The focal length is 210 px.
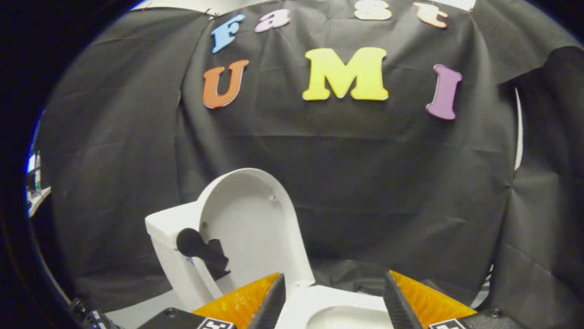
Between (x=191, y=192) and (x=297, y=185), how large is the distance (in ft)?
2.385

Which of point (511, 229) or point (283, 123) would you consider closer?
point (511, 229)

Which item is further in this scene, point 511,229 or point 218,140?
point 218,140

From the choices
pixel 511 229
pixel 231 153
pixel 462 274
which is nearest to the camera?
pixel 511 229

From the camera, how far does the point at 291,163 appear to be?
1.069m

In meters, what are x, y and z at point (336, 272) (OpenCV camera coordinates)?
(0.236, 0.718, 1.044)

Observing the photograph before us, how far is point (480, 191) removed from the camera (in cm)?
62.6

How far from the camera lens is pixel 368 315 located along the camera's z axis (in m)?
0.373

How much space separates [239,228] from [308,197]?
65.1cm

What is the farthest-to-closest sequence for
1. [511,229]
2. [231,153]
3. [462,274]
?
[231,153]
[462,274]
[511,229]

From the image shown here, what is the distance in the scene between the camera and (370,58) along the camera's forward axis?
84.6cm

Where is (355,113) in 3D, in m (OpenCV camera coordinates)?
(0.279, -0.278, 0.912)

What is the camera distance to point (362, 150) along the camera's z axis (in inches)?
36.31

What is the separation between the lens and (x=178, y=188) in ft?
4.034

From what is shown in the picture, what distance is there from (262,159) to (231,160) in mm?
204

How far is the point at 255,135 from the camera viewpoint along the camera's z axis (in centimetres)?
111.8

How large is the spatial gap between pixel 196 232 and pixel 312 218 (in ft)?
2.882

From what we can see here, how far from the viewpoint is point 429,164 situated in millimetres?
805

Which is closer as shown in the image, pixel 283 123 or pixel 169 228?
pixel 169 228

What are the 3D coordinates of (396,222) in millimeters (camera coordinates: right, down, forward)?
(508, 320, 891)

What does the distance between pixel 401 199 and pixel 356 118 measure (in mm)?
490

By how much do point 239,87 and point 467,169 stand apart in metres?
1.291

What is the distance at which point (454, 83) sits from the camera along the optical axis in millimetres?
699
